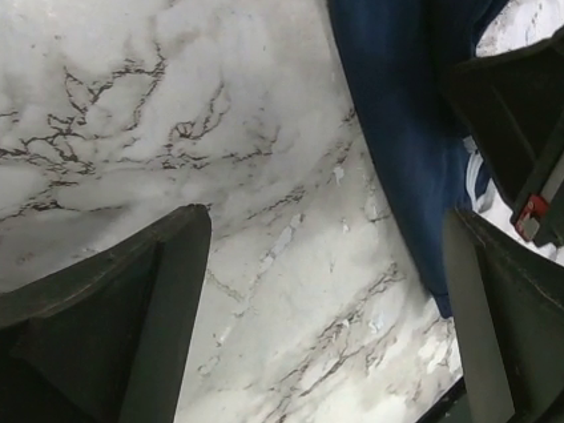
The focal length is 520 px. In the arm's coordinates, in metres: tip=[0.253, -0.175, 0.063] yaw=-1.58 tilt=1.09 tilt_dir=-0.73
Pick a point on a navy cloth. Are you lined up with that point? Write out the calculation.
Navy cloth: pixel (413, 19)
Spot straight below the gripper: (209, 193)
Gap right in the picture: about 0.105 m
Gap up in the picture: about 0.067 m
Picture right, in the arm's axes = (cos(yaw), sin(yaw)) = (cos(-1.58), sin(-1.58)) = (-0.009, -1.000)
Picture up, in the arm's axes = (-sin(yaw), cos(yaw)) = (1.000, -0.009)
Move = gap right * picture right + gap up * picture up = 0.105 * (-0.009, -1.000) + 0.067 * (1.000, -0.009) = (0.066, -0.106) m
Goal = tip + move = (0.253, -0.175) + (0.066, -0.106) = (0.319, -0.281) m
Distance to move = sqrt(0.066^2 + (-0.106)^2) = 0.125 m
Lined up (within 0.02 m)? 0.125 >= 0.02, so no
